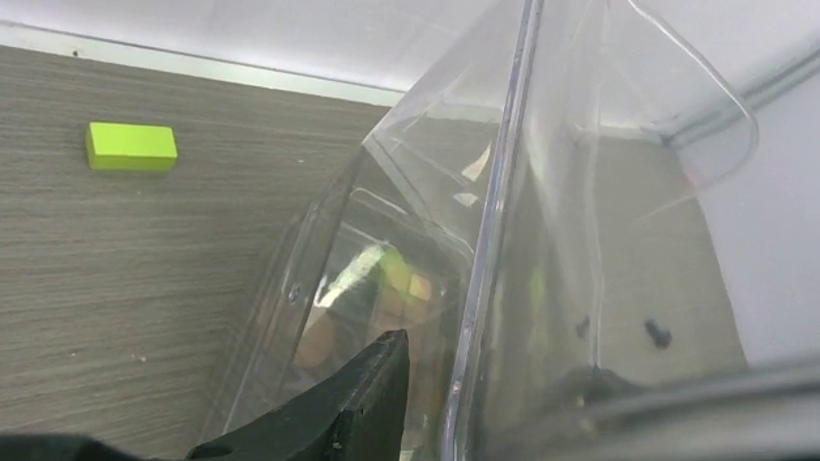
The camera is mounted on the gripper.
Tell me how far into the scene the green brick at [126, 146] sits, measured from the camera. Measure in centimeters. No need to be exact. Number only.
38
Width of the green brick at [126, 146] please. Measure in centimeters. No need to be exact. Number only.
3
